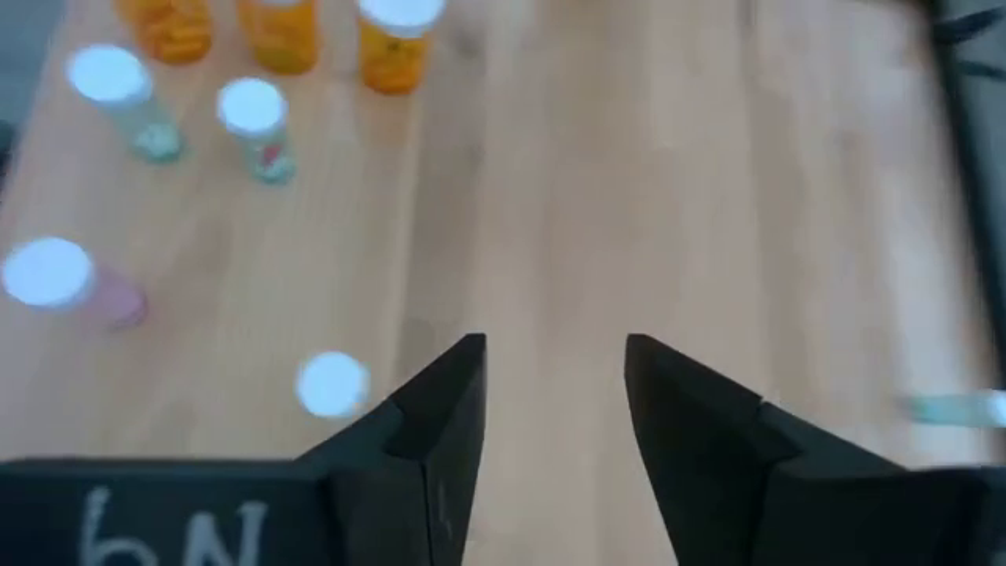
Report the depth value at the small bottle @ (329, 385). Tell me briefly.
Estimated at 20.6 centimetres.
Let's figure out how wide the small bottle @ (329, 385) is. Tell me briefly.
Maybe 2.8 centimetres.
